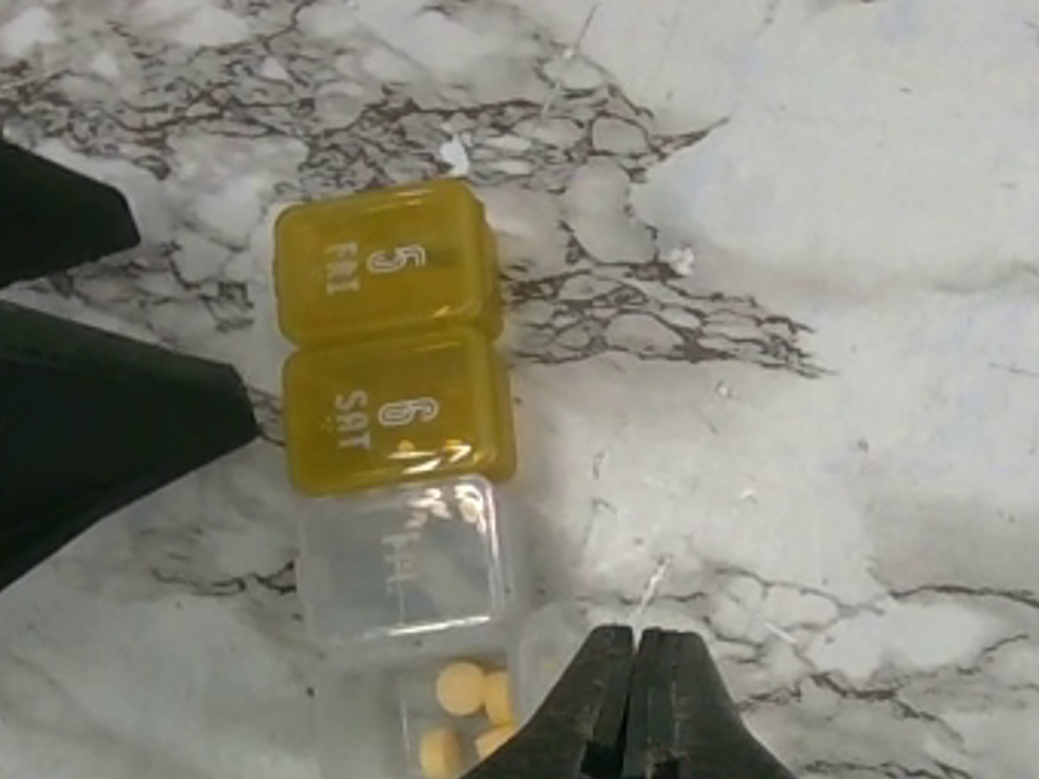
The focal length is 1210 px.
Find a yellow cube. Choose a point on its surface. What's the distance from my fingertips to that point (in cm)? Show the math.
Where the fingertips would meet: pixel (641, 651), depth ≈ 14.9 cm
Yellow cube: pixel (389, 261), depth ≈ 22.8 cm
Forward = object depth - fingertip depth = 22.8 - 14.9 = 7.9 cm
Right of the fingertips ≈ -5.1 cm
Down from the fingertips ≈ -6.4 cm
Distance = √(forward² + right² + down²) = √(7.9² + (-5.1)² + (-6.4)²) = 11.4 cm
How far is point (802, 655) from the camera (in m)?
0.23
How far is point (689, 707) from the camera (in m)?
0.11
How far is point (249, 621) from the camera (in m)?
0.25
